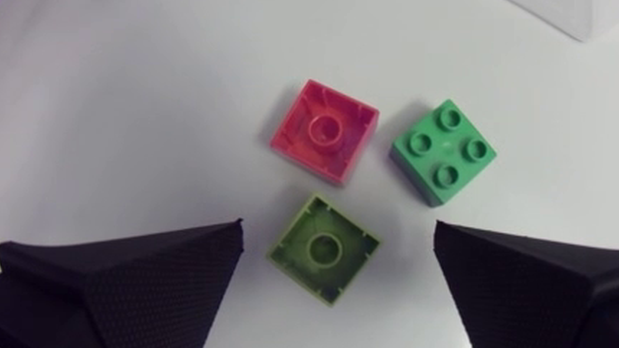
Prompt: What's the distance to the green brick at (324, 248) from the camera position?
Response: It's about 4.6 in away.

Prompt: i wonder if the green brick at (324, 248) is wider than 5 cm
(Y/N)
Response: N

